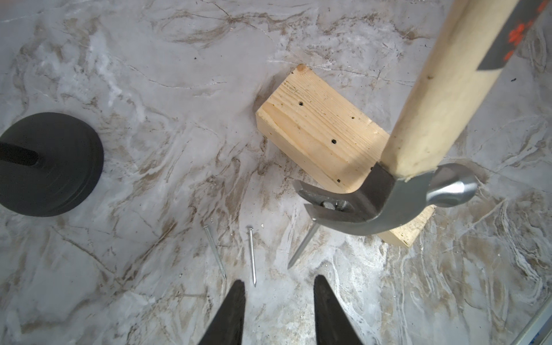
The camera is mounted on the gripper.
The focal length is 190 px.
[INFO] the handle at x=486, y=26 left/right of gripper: Right.
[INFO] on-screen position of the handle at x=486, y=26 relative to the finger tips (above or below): Above.
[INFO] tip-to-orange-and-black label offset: Right: 8.7 centimetres / up: 9.5 centimetres / forward: 2.6 centimetres.
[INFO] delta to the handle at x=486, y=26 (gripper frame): Right: 7.8 centimetres / up: 10.3 centimetres / forward: 2.5 centimetres.
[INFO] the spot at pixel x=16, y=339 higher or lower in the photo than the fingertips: Lower.
